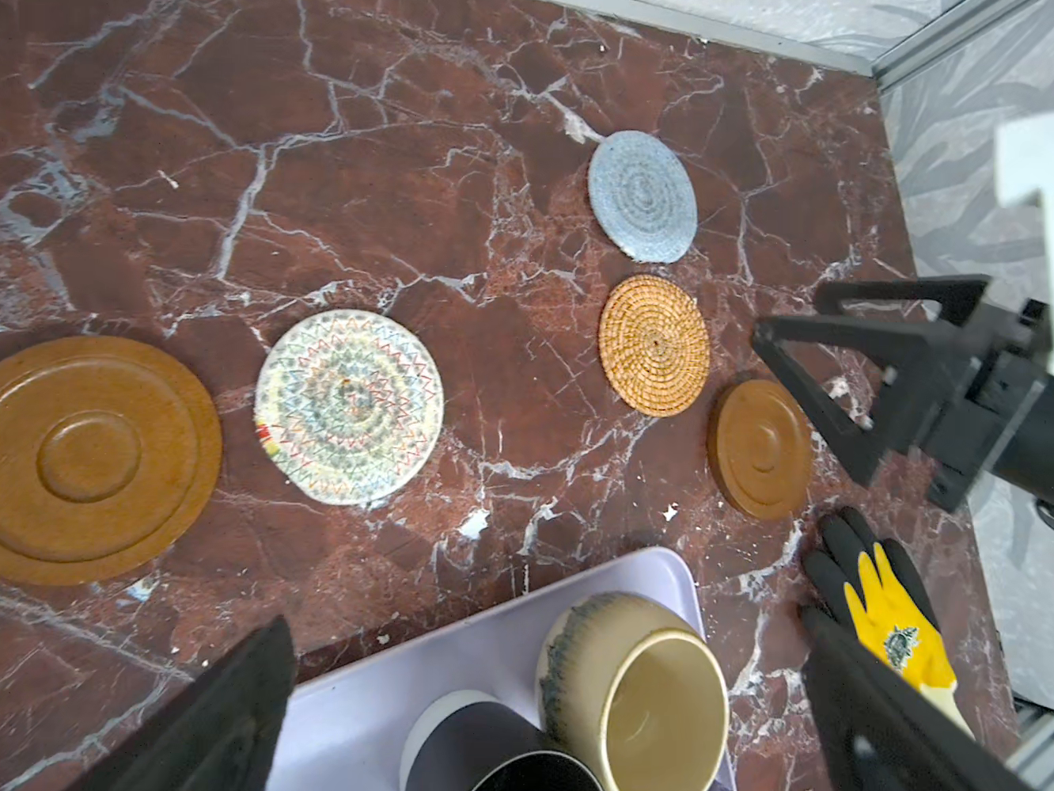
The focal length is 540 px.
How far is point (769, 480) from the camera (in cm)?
45.0
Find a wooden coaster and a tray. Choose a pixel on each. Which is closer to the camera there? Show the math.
Wooden coaster: pixel (653, 336), depth ≈ 42.5 cm
Tray: pixel (352, 712), depth ≈ 29.4 cm
Compare the depths: 29.4 < 42.5
Closer to the camera: tray
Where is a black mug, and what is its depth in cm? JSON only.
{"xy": [483, 767], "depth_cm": 23.0}
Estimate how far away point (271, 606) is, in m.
0.29
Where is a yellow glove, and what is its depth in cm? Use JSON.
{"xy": [869, 586], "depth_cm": 45.6}
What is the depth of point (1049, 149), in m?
0.19
